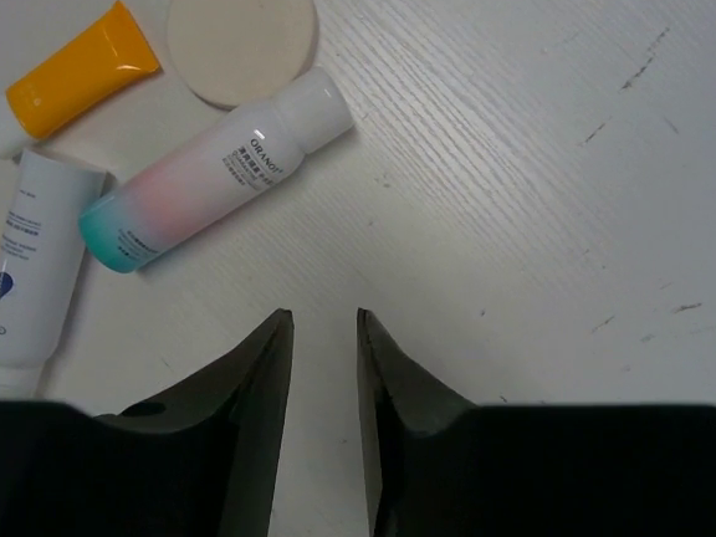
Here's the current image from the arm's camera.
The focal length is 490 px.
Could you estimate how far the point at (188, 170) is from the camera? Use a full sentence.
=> The distance from the camera to the point at (188, 170) comes out to 24.9cm.
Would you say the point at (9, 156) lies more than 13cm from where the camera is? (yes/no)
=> yes
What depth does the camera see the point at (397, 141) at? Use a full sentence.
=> In this image, the depth of the point at (397, 141) is roughly 27.6cm.
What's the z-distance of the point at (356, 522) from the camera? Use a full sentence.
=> The point at (356, 522) appears at a camera distance of 30.3cm.
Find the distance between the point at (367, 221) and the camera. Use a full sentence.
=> Measured from the camera, the point at (367, 221) is 28.3cm away.
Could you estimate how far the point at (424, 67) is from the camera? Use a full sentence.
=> In camera coordinates, the point at (424, 67) has a depth of 27.0cm.
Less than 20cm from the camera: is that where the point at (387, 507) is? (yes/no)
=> yes
